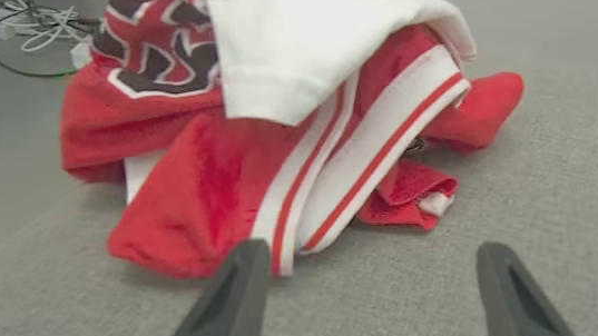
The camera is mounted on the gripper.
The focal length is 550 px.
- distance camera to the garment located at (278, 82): 18.2 centimetres
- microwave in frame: no
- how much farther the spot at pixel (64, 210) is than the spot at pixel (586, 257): 6.3 centimetres
